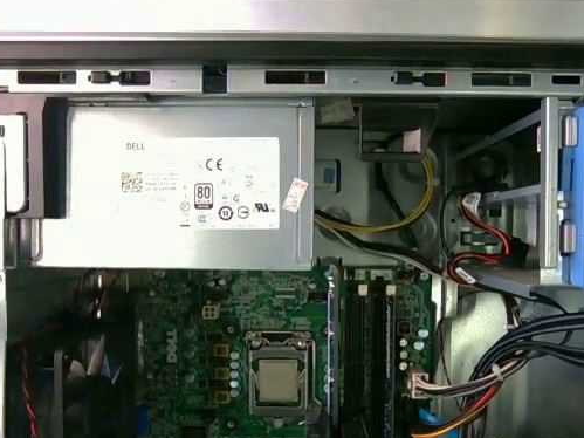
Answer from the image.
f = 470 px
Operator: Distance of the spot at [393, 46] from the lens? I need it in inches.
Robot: It's 8.0 inches away.
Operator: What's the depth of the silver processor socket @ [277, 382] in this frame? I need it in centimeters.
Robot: I'd estimate 35.0 centimeters.
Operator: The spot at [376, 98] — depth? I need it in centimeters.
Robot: Roughly 21.6 centimeters.
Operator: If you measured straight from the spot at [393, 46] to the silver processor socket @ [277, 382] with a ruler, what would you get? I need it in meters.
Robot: That's roughly 0.254 meters.
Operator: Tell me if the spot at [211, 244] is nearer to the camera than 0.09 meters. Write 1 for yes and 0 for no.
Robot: 0
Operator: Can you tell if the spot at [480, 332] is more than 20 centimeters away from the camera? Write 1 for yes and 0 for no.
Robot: 1
